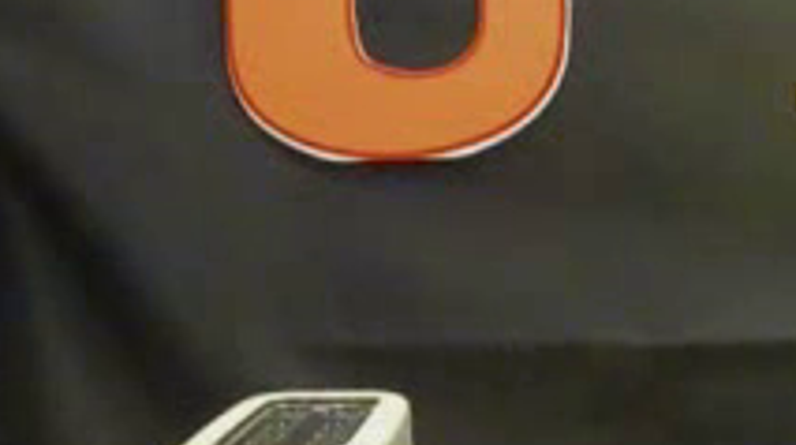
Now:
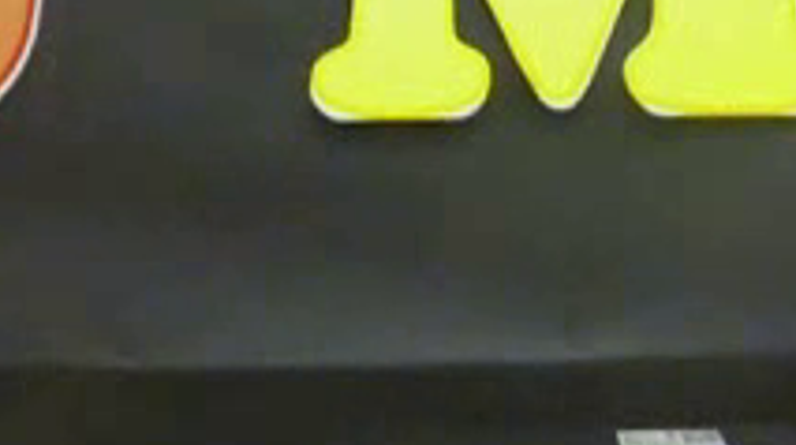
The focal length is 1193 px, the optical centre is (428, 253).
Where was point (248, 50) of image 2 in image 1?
[746, 72]
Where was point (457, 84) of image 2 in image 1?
out of view
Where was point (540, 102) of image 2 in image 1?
out of view
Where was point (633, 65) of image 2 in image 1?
out of view
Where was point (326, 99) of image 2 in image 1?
out of view
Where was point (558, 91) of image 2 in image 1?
out of view
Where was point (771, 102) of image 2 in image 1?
out of view
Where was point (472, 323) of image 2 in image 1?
out of view
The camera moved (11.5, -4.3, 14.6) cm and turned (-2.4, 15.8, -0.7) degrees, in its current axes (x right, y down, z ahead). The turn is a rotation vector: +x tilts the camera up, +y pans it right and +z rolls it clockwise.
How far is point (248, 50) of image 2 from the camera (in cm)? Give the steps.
In image 1: (746, 72)
Lens distortion: too large to triangulate
Depth ≈ 72.8 cm
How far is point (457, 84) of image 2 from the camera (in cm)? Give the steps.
In image 1: out of view, so can't triangulate
Depth ≈ 73.8 cm
